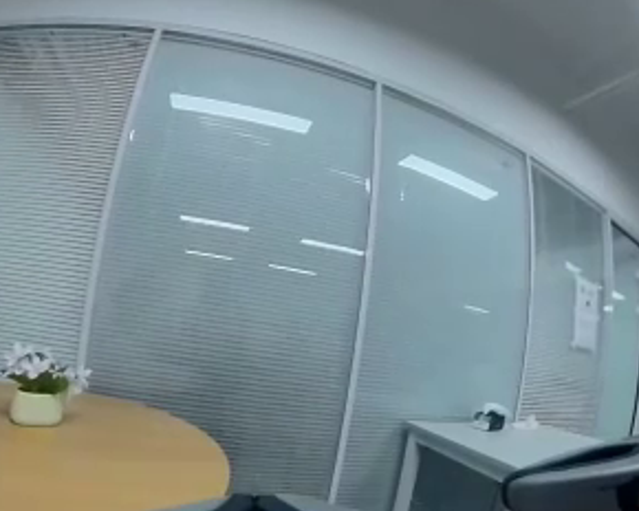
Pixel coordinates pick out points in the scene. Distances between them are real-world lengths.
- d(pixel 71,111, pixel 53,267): 69.7 centimetres
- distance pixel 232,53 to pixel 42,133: 92.2 centimetres
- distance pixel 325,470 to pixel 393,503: 43.8 centimetres
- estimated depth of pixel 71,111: 117.2 centimetres
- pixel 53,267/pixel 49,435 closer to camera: pixel 49,435
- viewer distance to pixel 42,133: 110.8 centimetres
